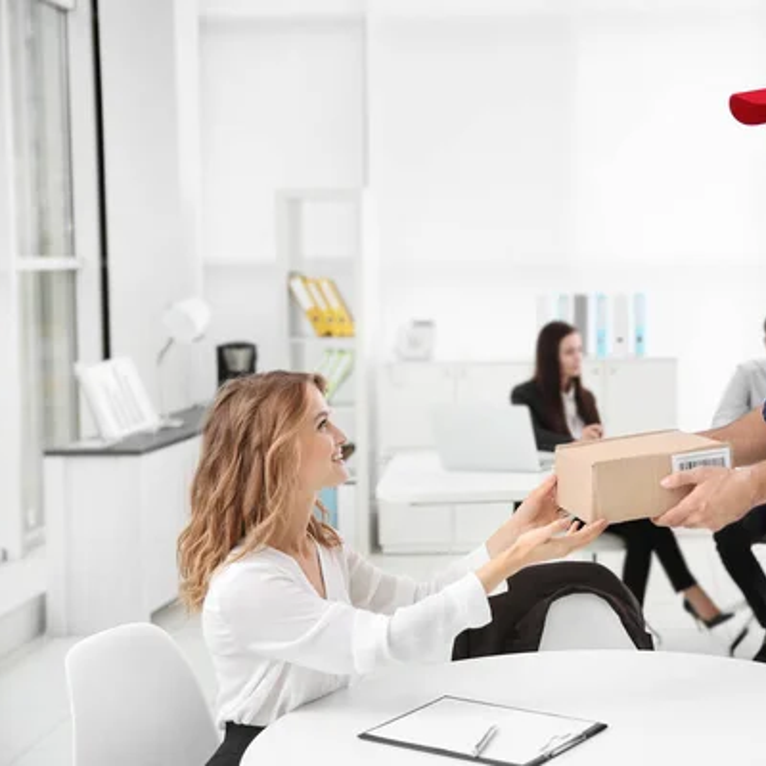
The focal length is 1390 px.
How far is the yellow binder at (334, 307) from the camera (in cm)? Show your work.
Endpoints: (328, 278), (345, 337)
Actual size ≈ 31.7 cm
Size in the image = sqrt((345 - 328)^2 + (337 - 278)^2) = 61 px
Distance from the camera = focal length * actual size / size in the image = 1390 * 31.7 / 61 = 722.3 cm
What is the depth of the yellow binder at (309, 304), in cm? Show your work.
Endpoints: (292, 273), (325, 334)
Actual size ≈ 35.5 cm
Size in the image = sqrt((325 - 292)^2 + (334 - 273)^2) = 69 px
Distance from the camera = focal length * actual size / size in the image = 1390 * 35.5 / 69 = 715.1 cm
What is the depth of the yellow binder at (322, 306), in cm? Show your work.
Endpoints: (320, 277), (328, 337)
Actual size ≈ 31.1 cm
Size in the image = sqrt((328 - 320)^2 + (337 - 277)^2) = 61 px
Distance from the camera = focal length * actual size / size in the image = 1390 * 31.1 / 61 = 708.7 cm
